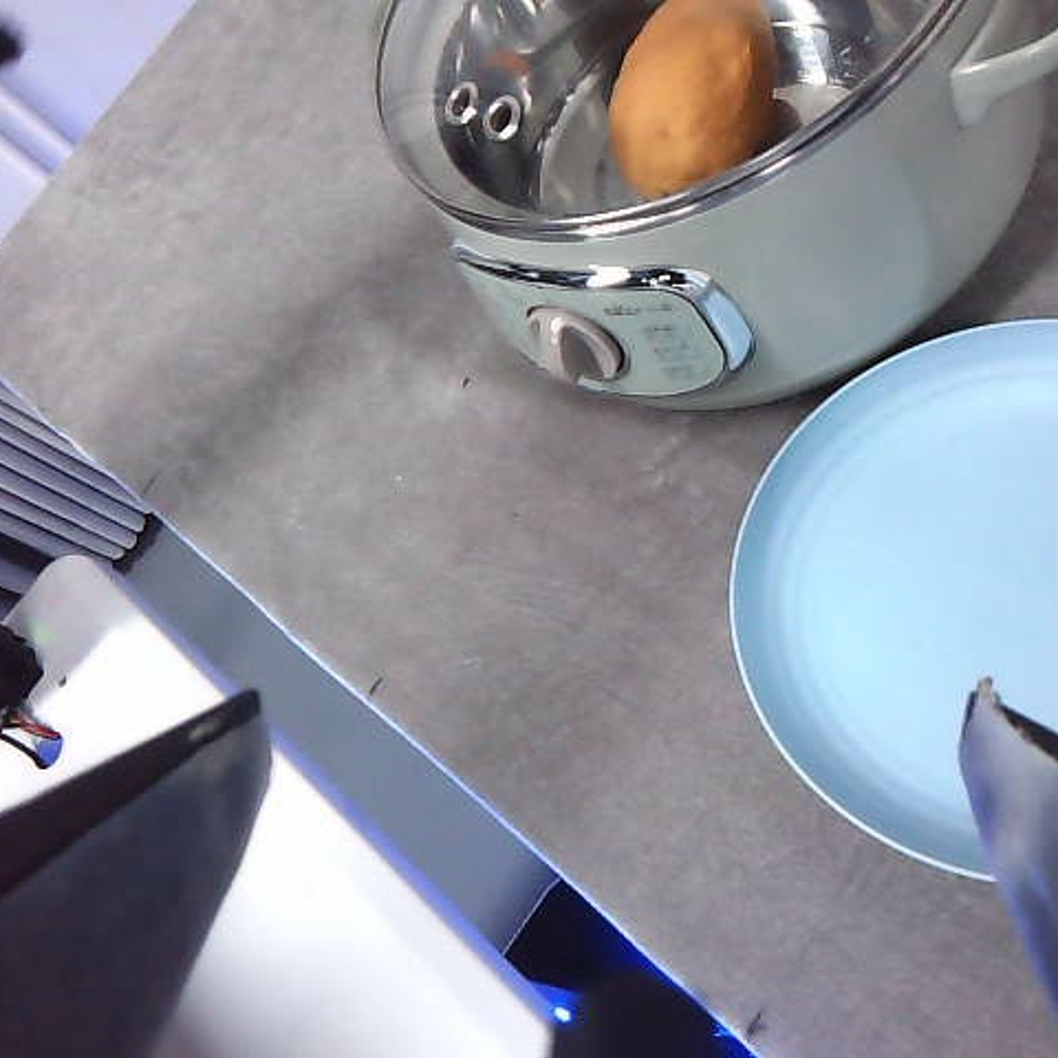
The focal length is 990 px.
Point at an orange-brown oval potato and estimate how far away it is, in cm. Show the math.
Location: (693, 98)
Edge pixels: (613, 99), (772, 99)
Apparent size = 772 − 613 = 159 px
Physical size ≈ 6.4 cm
Depth = focal length × physical size / apparent size = 990 × 6.4 / 159 = 39.8 cm
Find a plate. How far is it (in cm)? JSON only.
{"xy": [1054, 508], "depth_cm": 36.2}
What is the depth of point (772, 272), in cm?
33.9
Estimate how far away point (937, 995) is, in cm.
32.0
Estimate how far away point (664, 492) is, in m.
0.438
